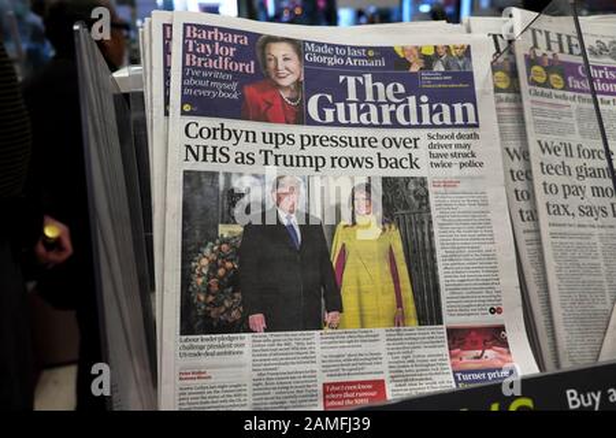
Distance of the stacked newspaper at x=330, y=212 from the lens? Report lengths in m.
Answer: 0.674
In this photo, does the surface at x=201, y=348 lie less than 0.4m from the point the shot was taken from?
Answer: No
What's the z-distance of the surface at x=7, y=156 from the camera? Report lengths in m.
Answer: 0.855
Guess how far the surface at x=278, y=153 is from the lens. Report lengths in m.
Answer: 0.674
does the surface at x=159, y=364 sit further than 0.4m away from the lens
Answer: Yes
Give me the direct distance from the surface at x=159, y=364 to the stacked newspaper at x=330, y=212. Report lengths in m.
Answer: 0.204
Can you estimate how far the surface at x=278, y=153 is from the surface at x=7, y=156? Report lengths in m.
Answer: 0.373
